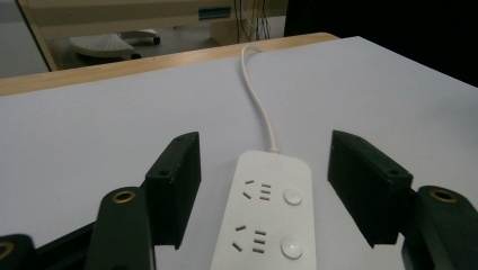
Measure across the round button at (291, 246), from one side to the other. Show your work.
Actual size ≈ 1.3 cm
Edge pixels: (284, 254), (298, 241)
Size in pixels = sqrt((298 - 284)^2 + (254 - 241)^2) = 19 px
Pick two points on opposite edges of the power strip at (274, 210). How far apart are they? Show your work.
Actual size ≈ 6.7 cm
Edge pixels: (226, 210), (312, 210)
Size in pixels = 312 - 226 = 86 px
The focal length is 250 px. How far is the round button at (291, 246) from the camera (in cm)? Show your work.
Depth = focal length * actual size / size in pixels = 250 * 1.3 / 19 = 17.1 cm
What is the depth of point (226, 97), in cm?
35.4
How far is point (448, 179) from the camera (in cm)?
26.7
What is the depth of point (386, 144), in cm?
30.4
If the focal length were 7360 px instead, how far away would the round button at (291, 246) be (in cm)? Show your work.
Depth = focal length * actual size / size in pixels = 7360 * 1.3 / 19 = 503.6 cm
